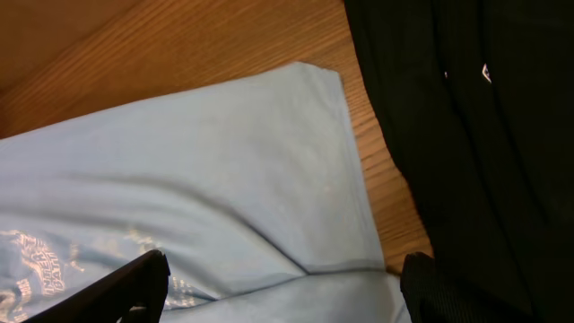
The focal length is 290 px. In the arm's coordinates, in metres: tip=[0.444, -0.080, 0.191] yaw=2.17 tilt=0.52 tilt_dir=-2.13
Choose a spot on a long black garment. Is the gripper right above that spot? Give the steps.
Long black garment: at (479, 135)
Spot straight below the gripper: (330, 205)
Error right in the picture ≈ 0.123 m
Error up in the picture ≈ 0.063 m
Picture right, in the arm's axes = (cos(yaw), sin(yaw)) = (cos(2.17), sin(2.17)) = (-0.564, 0.826)
Picture up, in the arm's axes = (-sin(yaw), cos(yaw)) = (-0.826, -0.564)
Move = error right × picture right + error up × picture up = 0.123 × (-0.564, 0.826) + 0.063 × (-0.826, -0.564) = (-0.121, 0.066) m
Target = tip + move = (0.444, -0.080) + (-0.121, 0.066) = (0.323, -0.014) m
Length of the move = √((-0.121)² + 0.066²) = 0.138 m
Lined up (within 0.02 m)? 0.138 ≥ 0.02, so no
